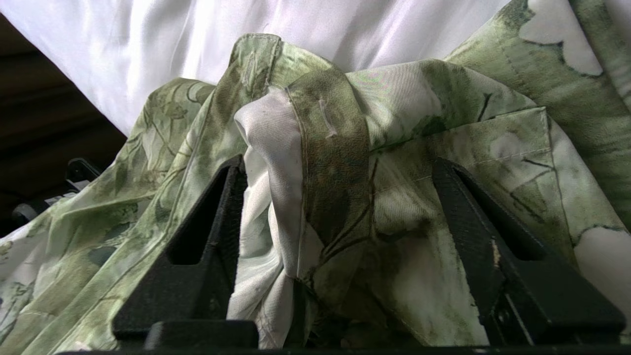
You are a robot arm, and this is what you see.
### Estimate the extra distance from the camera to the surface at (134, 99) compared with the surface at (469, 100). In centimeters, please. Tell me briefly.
by 17.7 cm

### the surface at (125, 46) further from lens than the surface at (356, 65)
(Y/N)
Y

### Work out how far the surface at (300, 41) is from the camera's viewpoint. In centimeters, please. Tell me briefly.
Somewhere near 18.5 cm.

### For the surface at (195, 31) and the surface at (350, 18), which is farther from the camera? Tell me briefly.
The surface at (195, 31) is further away.

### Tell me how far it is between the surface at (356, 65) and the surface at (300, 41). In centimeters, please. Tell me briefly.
My estimate is 3.8 cm.

